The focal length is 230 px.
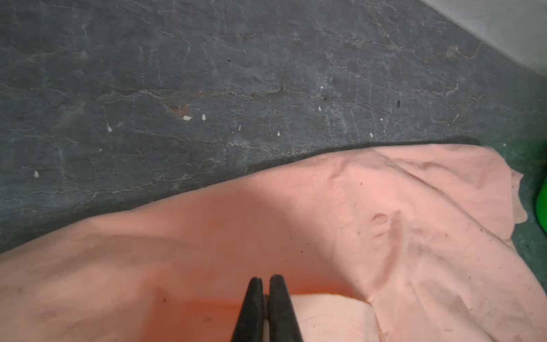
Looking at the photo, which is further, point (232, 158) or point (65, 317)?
point (232, 158)

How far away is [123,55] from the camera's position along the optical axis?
18.4cm

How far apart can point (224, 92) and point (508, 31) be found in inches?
20.40

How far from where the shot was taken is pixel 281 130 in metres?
0.229

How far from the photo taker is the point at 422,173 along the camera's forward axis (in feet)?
0.933

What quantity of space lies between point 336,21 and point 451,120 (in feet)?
0.694

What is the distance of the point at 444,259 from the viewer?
0.287 m

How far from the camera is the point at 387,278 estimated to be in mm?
238

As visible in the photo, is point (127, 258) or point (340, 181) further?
point (340, 181)

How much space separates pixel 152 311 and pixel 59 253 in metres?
0.067

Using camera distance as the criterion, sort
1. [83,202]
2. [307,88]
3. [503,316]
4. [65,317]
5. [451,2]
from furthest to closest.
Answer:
[451,2] > [503,316] > [307,88] > [83,202] > [65,317]

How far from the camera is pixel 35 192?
15.4 cm

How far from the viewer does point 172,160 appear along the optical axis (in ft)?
0.617

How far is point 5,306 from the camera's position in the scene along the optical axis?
120 mm

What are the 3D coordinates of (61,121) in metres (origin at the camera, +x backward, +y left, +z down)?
(-0.164, 0.157, -0.034)

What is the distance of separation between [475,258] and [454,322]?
0.267ft

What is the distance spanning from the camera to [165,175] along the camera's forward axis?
0.607ft

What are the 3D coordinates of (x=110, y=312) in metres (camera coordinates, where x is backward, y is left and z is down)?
(-0.142, 0.101, 0.082)

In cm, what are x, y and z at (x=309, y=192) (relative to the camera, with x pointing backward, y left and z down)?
(-22.3, -3.4, 1.9)

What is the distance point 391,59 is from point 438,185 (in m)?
0.162

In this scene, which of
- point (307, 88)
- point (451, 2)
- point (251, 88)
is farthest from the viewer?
point (451, 2)

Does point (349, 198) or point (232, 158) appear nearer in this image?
point (232, 158)

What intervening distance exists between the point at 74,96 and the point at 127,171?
6.6cm
